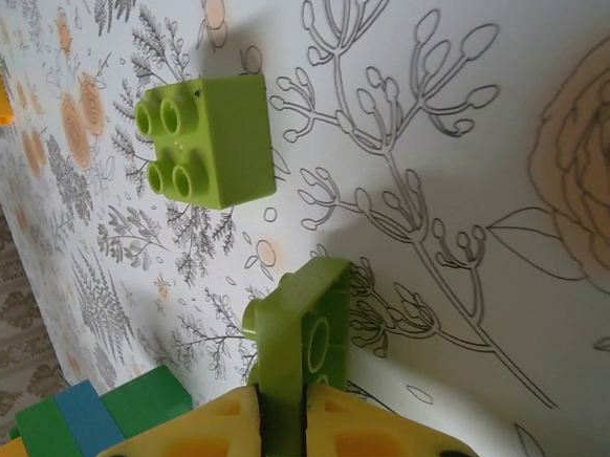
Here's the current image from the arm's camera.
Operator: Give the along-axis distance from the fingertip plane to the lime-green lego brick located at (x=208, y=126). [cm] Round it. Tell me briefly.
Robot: 3 centimeters forward.
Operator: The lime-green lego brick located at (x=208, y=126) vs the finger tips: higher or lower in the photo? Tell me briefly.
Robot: The lime-green lego brick located at (x=208, y=126) is higher in the photo.
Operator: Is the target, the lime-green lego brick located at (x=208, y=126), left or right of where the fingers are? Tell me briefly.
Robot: I'm going with left.
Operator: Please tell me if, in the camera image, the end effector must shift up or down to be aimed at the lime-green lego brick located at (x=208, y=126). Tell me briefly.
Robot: I'd say up.
